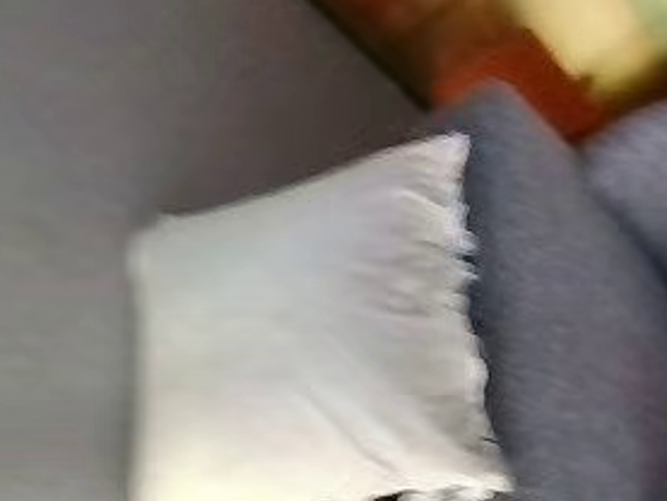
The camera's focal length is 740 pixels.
1. Estimate the extra distance from the camera to pixel (396,133) compared with pixel (287,227).
0.649 m
2. How far is pixel (179,25) from where the picture was taken?
1.210 m
3. From where the camera stands, is pixel (304,480) or pixel (545,179) closer?
pixel (304,480)
4. For this image, determine the depth of pixel (372,470).
0.676 m
5. what is distance of pixel (268,309) to the camera
0.774 m
6. How far are pixel (268,309) and pixel (396,133) from each other?
0.779 m
